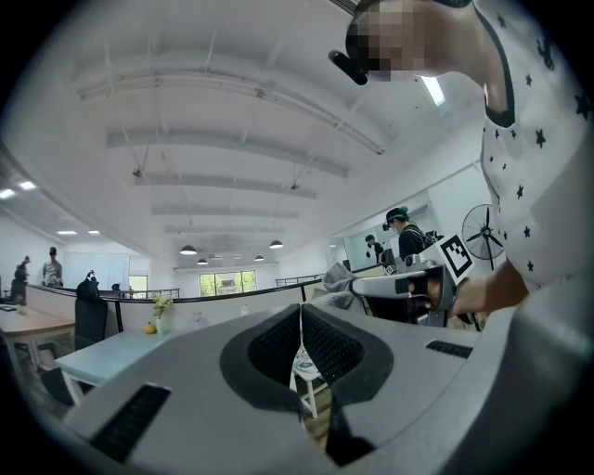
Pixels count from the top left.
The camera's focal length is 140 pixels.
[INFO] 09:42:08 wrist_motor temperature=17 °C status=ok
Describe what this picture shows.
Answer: A fisheye view past a gripper's jaws shows a bright white room with tables, a fan, and several people, one in a star-patterned top close to the camera.
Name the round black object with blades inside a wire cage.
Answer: A fan
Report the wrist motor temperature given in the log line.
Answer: The wrist motor temperature is 17 °C.
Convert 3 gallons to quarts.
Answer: 3 gallons is equal to 12 quarts.
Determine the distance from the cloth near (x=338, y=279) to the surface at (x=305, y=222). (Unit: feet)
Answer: 18.1 ft
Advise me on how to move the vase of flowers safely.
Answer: Grip the vase gently, keeping it upright
